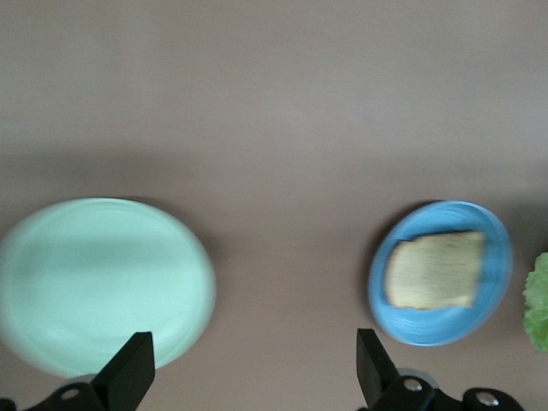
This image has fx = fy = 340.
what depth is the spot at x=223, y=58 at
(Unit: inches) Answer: 13.8
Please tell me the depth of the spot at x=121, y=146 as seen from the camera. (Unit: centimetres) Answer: 34.8
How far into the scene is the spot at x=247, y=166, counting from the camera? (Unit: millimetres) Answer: 378
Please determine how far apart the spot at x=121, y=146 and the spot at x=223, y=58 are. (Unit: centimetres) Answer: 13.7
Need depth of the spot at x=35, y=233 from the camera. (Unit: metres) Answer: 0.331
